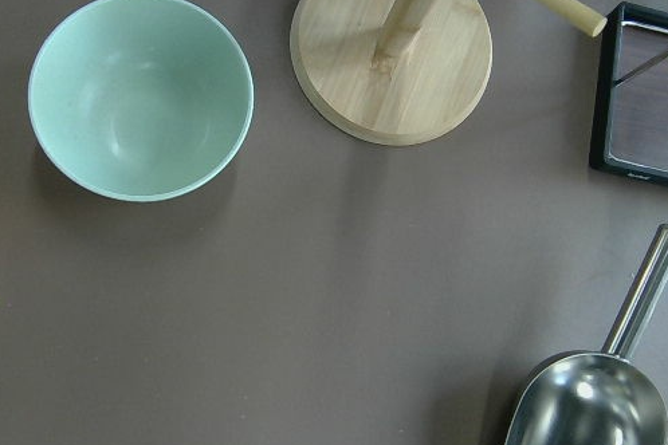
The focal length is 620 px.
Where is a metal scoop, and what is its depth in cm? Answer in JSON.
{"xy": [588, 432], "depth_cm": 40.4}
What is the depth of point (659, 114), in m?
0.47
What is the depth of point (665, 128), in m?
0.47
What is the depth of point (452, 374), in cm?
42.4
